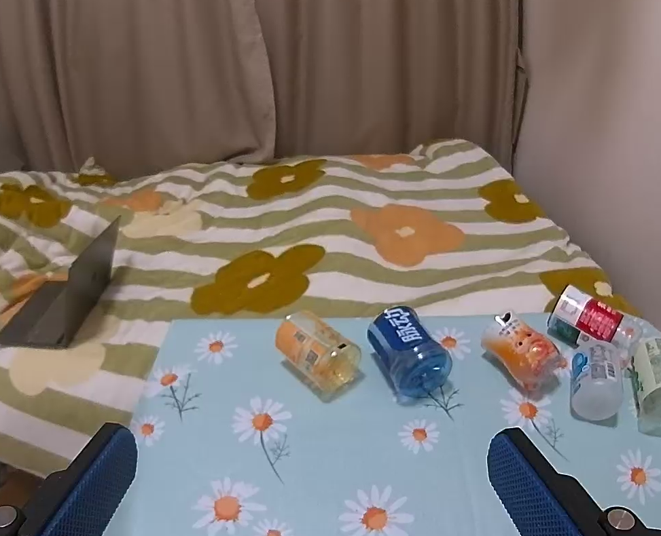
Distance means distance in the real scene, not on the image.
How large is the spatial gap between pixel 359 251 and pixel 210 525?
0.72 m

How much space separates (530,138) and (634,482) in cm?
139.1

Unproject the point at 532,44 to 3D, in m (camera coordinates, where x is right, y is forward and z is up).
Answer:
(0.747, 1.265, 0.847)

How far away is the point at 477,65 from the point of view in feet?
4.77

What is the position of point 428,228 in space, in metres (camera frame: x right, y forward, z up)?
(0.256, 1.080, 0.105)

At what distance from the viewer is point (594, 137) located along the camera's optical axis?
3.407 ft

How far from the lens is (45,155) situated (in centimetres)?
144.6

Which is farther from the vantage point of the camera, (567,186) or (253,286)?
(567,186)

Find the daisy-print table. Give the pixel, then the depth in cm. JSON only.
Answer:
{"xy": [318, 505], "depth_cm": 32.8}

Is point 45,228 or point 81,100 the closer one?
point 45,228

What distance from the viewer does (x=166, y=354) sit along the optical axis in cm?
48.8

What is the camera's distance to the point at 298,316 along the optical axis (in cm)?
45.5

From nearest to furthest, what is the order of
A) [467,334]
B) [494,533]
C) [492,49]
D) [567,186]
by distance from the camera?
[494,533] → [467,334] → [567,186] → [492,49]

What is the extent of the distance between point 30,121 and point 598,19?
2.08 metres

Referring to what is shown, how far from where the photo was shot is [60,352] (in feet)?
2.41

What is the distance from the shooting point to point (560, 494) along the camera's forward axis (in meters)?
0.07

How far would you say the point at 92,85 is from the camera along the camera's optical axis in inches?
54.70

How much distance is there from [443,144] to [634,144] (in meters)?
0.75
